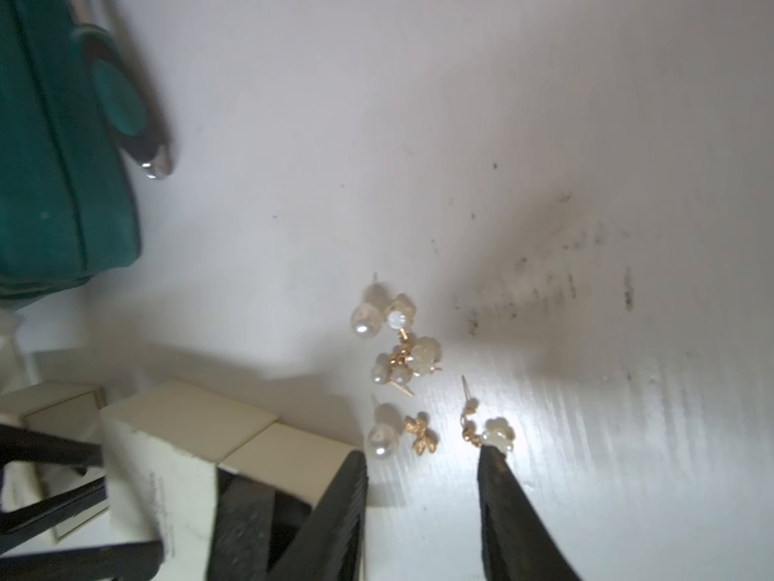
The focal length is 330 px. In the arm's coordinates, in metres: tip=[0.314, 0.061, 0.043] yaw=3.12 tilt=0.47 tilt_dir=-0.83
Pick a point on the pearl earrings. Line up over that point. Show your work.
Pearl earrings: at (410, 357)
Spot straight below the gripper: (443, 414)
Gap right in the image ≈ -0.012 m
Gap up in the image ≈ 0.022 m
Image right, in the arm's axes = (cos(yaw), sin(yaw)) = (cos(3.12), sin(3.12)) = (-1.000, 0.022)
Image up, in the arm's axes = (-sin(yaw), cos(yaw)) = (-0.022, -1.000)
Move = gap right · image right + gap up · image up = -0.012 · (-1.000, 0.022) + 0.022 · (-0.022, -1.000) = (0.012, -0.022) m
New position = tip + move = (0.314, 0.061) + (0.012, -0.022) = (0.326, 0.039) m
Distance to move = √(0.012² + (-0.022)²) = 0.025 m
Lined up to begin with (within 0.02 m)? 0.025 ≥ 0.02, so no
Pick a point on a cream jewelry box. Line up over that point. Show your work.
Cream jewelry box: at (187, 417)
Spot straight below the gripper: (443, 414)
Gap right in the image ≈ -0.122 m
Gap up in the image ≈ -0.016 m
Image right, in the arm's axes = (cos(yaw), sin(yaw)) = (cos(3.12), sin(3.12)) = (-1.000, 0.022)
Image up, in the arm's axes = (-sin(yaw), cos(yaw)) = (-0.022, -1.000)
Move = gap right · image right + gap up · image up = -0.122 · (-1.000, 0.022) + (-0.016) · (-0.022, -1.000) = (0.122, 0.013) m
New position = tip + move = (0.314, 0.061) + (0.122, 0.013) = (0.436, 0.074) m
Distance to move = √(0.122² + 0.013²) = 0.123 m
Lined up to begin with (within 0.02 m)? 0.123 ≥ 0.02, so no
